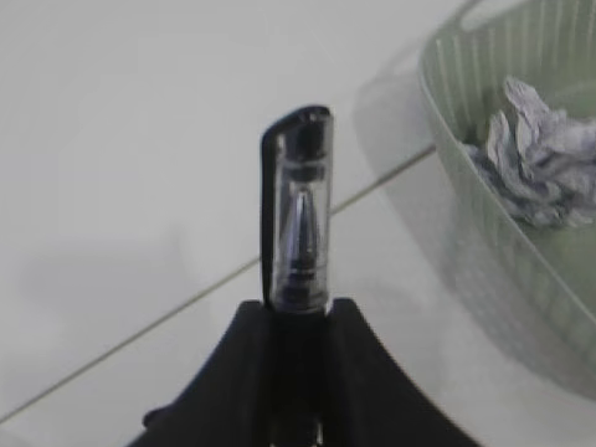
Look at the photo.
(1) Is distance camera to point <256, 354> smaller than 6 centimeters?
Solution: no
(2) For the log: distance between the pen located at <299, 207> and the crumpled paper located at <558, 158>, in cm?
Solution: 25.2 centimeters or so.
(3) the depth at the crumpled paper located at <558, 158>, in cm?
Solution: The crumpled paper located at <558, 158> sits about 31.6 centimeters away.
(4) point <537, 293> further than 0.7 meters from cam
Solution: no
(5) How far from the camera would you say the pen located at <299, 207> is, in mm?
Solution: The camera is 105 millimeters from the pen located at <299, 207>.
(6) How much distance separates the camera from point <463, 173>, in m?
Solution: 0.283 meters or so.
